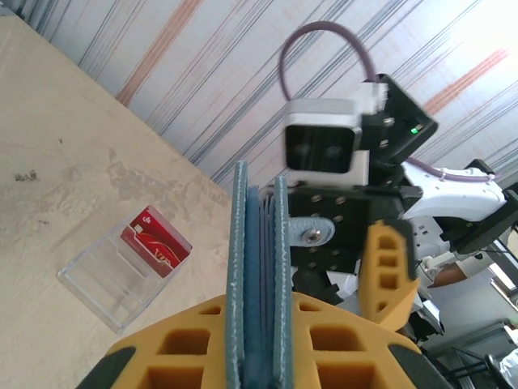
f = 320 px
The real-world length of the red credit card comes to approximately 8.8 cm.
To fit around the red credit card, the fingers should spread 6.1 cm.
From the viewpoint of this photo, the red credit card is 43.7 cm away.
